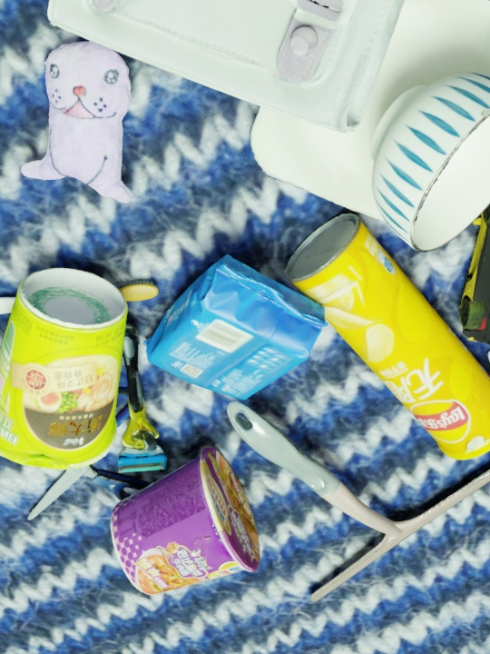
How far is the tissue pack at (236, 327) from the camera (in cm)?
63.5
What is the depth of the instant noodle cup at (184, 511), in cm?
70.9
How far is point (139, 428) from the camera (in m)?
0.679
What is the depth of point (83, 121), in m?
0.565
